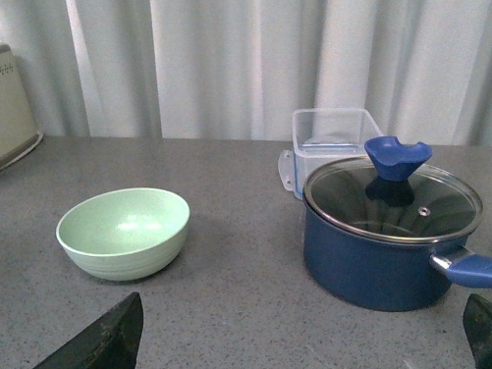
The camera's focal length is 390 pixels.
Q: The long handle at <466, 269> lands on which side, left or right, if the image is flipped side-to-side?
A: left
Q: Looking at a transparency of this image from its reverse side, is the long handle at <466, 269> to the right or left?
A: left
